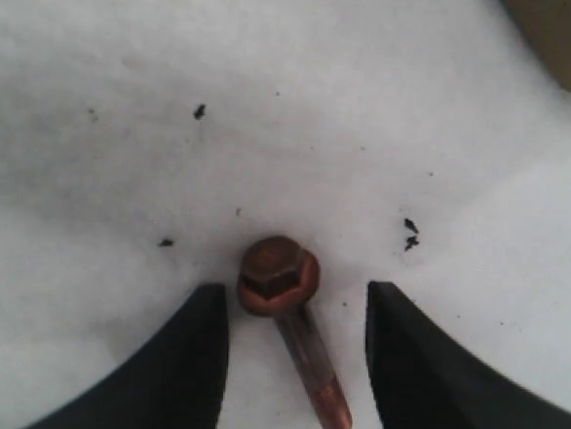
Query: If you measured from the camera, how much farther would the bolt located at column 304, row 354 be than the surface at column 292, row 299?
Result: 0.022 meters
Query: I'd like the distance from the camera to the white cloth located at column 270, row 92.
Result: 0.102 meters
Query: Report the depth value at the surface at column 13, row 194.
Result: 0.091 meters
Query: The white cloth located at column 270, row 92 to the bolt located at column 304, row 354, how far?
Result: 0.072 meters
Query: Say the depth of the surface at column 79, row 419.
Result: 0.067 meters
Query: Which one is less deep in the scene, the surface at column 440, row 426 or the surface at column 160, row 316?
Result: the surface at column 440, row 426
